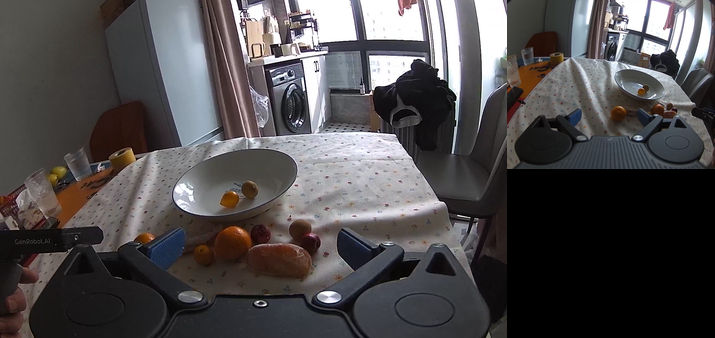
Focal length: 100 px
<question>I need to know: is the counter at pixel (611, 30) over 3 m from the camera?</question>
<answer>nope</answer>
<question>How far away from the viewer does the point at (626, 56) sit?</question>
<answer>Looks like 2.81 m.</answer>
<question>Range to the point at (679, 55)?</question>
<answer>About 1.40 m.</answer>
